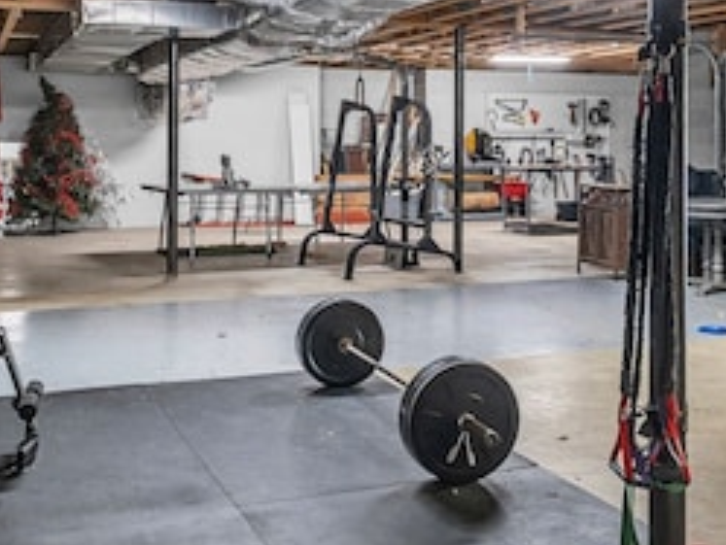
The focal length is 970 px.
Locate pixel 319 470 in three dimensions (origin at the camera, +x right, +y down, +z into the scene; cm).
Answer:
(-17, 75, 388)

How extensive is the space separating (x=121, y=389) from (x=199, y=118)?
30.5 ft

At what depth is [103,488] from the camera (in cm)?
367

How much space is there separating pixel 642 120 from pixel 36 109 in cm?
1174

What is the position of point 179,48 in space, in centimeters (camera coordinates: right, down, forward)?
(-173, -211, 884)

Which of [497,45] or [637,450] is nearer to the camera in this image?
[637,450]

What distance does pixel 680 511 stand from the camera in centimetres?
284

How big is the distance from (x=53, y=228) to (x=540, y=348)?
862 centimetres

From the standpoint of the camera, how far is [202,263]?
9.64m

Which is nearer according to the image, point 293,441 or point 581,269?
point 293,441

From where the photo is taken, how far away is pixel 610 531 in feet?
11.0

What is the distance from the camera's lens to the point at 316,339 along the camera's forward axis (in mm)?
5007

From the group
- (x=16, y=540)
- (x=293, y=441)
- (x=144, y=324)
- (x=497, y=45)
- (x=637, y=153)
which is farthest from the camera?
(x=497, y=45)

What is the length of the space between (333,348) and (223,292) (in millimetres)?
3092

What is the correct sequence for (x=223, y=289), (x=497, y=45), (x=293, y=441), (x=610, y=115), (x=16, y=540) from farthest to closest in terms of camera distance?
(x=610, y=115) > (x=497, y=45) > (x=223, y=289) > (x=293, y=441) > (x=16, y=540)

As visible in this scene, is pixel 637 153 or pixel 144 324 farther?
pixel 144 324

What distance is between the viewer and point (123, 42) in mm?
8795

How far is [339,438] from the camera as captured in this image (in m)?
4.28

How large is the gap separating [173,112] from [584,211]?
4.11 meters

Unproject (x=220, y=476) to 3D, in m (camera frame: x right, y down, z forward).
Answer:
(-0.55, 0.76, 3.81)

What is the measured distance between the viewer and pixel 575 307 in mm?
7460

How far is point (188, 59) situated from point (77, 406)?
218 inches

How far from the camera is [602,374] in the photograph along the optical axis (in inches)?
214
